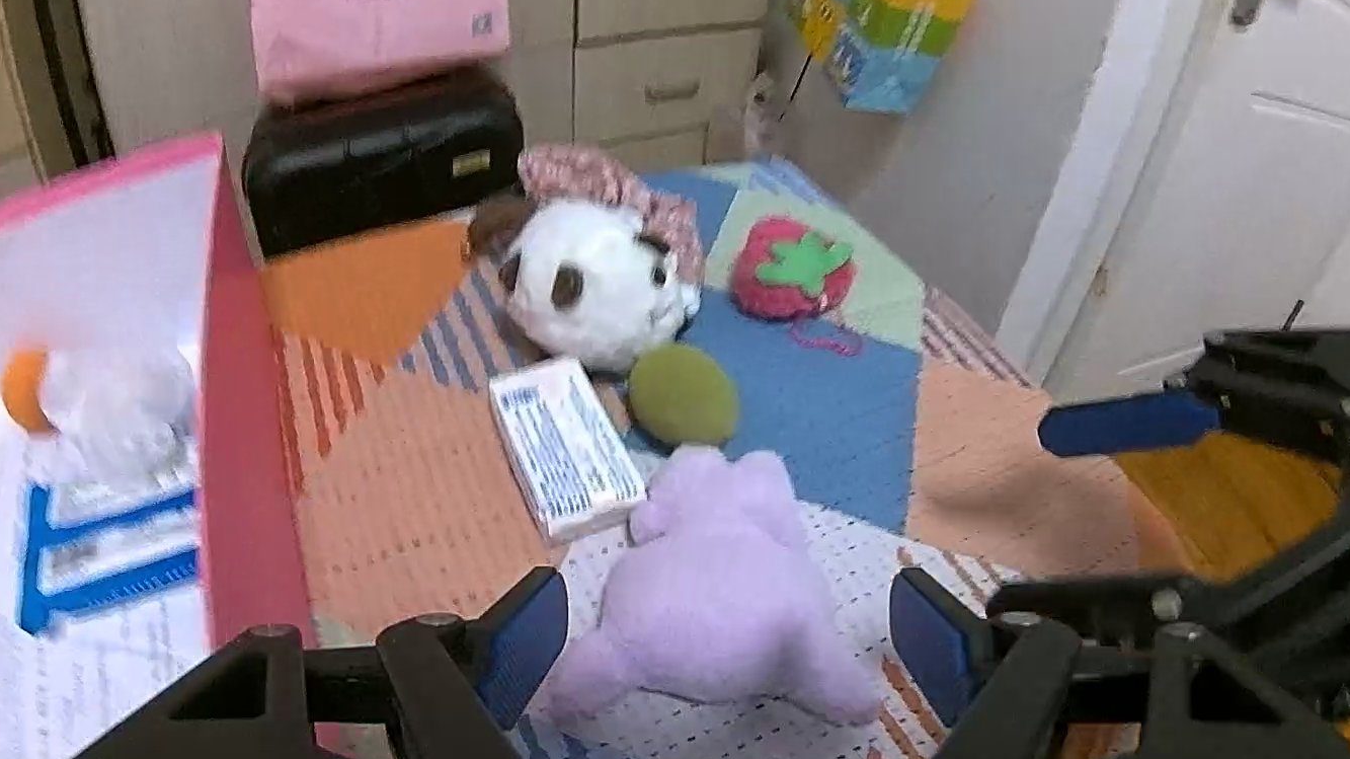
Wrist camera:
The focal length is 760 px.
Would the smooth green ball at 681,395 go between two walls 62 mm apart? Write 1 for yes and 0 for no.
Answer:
1
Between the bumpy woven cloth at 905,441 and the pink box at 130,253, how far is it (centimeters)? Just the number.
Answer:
38.3
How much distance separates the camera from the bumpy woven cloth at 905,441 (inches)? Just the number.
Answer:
13.4
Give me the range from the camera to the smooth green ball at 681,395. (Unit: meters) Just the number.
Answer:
0.300
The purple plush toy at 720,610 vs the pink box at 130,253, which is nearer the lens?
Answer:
purple plush toy
